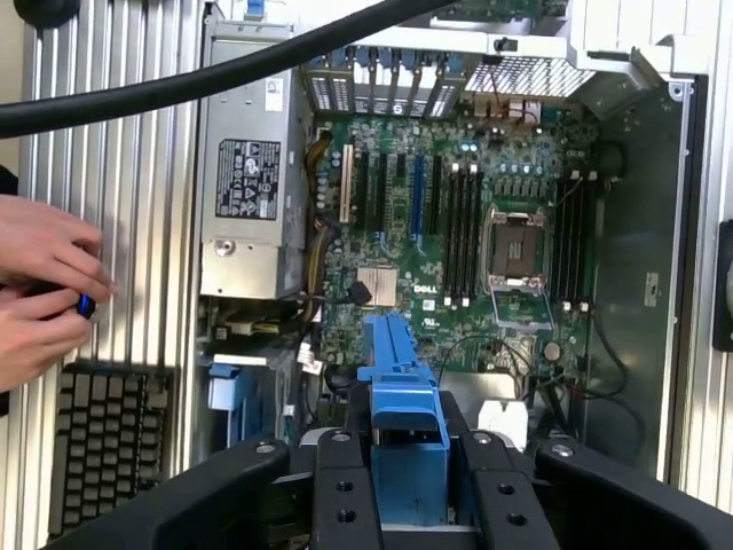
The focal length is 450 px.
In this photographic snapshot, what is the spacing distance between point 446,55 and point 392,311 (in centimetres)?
27.1

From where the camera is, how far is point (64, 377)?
1.669ft

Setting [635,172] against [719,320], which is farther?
[719,320]

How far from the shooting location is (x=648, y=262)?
16.25 inches

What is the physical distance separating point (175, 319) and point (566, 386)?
0.472 m

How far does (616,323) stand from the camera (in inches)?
18.34

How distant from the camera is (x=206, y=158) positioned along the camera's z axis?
36.6cm

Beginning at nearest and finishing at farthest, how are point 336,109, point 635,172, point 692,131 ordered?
point 692,131 < point 635,172 < point 336,109

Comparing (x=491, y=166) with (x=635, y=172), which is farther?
(x=491, y=166)

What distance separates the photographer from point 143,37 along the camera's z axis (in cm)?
52.8

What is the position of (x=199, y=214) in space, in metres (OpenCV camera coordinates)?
(-0.135, -0.053, 0.365)

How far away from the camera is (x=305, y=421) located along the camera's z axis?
49.6 cm

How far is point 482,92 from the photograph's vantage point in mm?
479

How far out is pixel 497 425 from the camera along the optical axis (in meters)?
0.440

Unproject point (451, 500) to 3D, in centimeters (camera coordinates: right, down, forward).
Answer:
(2.2, 5.6, 11.4)

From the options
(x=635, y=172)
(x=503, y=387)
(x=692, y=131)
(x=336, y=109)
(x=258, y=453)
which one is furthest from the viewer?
(x=503, y=387)

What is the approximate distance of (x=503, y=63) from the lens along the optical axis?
388mm

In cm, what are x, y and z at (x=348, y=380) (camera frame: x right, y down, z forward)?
(-2.0, 11.7, 52.3)

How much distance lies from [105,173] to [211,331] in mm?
283

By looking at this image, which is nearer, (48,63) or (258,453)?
(258,453)

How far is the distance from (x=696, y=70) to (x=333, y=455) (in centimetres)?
43.8

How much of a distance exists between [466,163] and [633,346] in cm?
25.8

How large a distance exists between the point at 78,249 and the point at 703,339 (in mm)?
737
